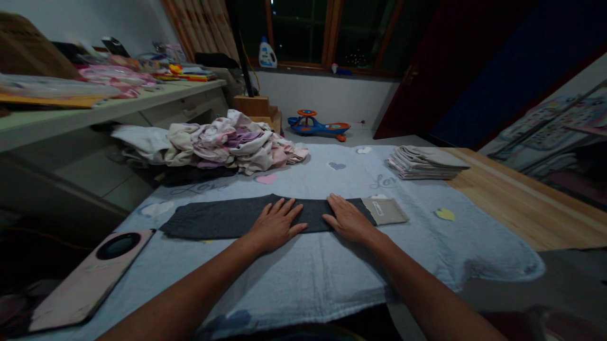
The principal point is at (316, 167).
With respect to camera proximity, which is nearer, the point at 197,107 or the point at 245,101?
the point at 197,107

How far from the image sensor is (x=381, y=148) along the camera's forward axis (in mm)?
732

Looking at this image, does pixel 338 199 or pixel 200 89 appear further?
pixel 200 89

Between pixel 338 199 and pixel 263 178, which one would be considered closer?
pixel 338 199

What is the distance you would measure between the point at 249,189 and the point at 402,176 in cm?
51.5

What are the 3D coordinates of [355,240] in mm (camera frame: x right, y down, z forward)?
(79, 194, 295)

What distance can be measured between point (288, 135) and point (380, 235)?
213.2 cm

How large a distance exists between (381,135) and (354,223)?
1948 millimetres

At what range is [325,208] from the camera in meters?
0.401

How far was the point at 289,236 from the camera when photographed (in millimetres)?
314

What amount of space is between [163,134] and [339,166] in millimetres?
561

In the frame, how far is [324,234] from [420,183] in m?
0.402

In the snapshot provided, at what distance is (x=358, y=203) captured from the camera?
42.4 cm

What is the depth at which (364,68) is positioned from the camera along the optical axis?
75.28 inches

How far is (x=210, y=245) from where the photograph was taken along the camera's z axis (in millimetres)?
308

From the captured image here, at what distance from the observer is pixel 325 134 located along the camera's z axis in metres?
1.947

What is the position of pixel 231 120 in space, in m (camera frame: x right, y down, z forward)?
(-0.265, -0.200, 0.463)

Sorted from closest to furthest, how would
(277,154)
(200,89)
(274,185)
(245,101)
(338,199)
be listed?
1. (338,199)
2. (274,185)
3. (277,154)
4. (200,89)
5. (245,101)

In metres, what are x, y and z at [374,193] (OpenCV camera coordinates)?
(0.194, 0.110, 0.486)

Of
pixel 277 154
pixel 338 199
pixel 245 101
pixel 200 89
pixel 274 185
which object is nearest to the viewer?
pixel 338 199

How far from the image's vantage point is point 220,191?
44.0 cm

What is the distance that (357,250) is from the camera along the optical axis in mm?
304

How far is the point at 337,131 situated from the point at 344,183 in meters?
1.579
